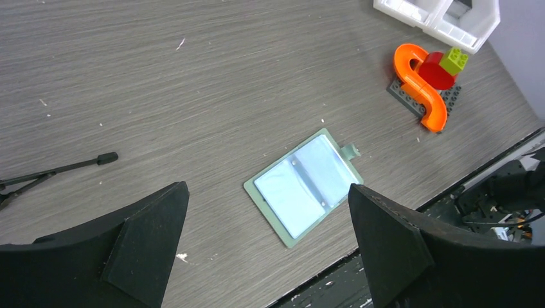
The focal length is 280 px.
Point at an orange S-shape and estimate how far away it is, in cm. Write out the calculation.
Position in the image: (417, 88)
Opposite edges: (405, 43), (435, 132)
Size in the image = √((435 − 405)² + (132 − 43)²) = 94 px
Real size ≈ 17.1 cm
Depth = focal length × real size ÷ size in the image = 280 × 17.1 ÷ 94 = 50.9 cm
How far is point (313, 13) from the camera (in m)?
0.497
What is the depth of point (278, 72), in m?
0.439
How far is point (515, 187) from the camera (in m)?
0.445
